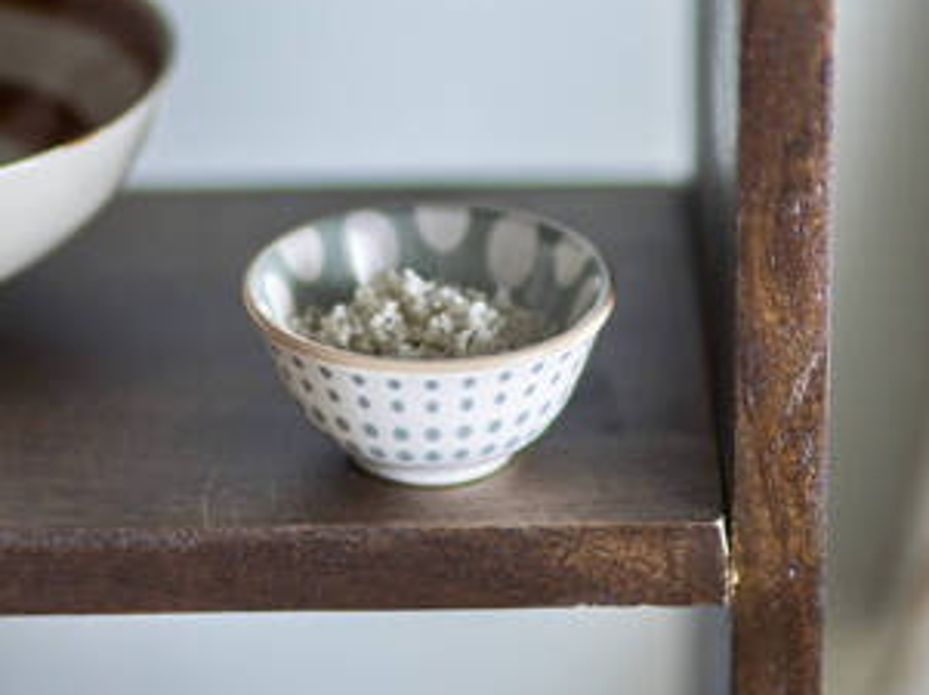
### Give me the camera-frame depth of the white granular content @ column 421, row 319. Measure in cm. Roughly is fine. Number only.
84

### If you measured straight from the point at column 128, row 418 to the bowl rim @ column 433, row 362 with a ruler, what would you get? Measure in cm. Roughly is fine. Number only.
10

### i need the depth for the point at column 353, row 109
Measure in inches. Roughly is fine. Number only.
42

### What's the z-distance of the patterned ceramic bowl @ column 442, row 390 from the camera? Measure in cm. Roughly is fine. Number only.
79

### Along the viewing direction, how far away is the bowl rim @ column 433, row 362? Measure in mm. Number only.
786

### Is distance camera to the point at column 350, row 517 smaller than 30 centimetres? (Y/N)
N

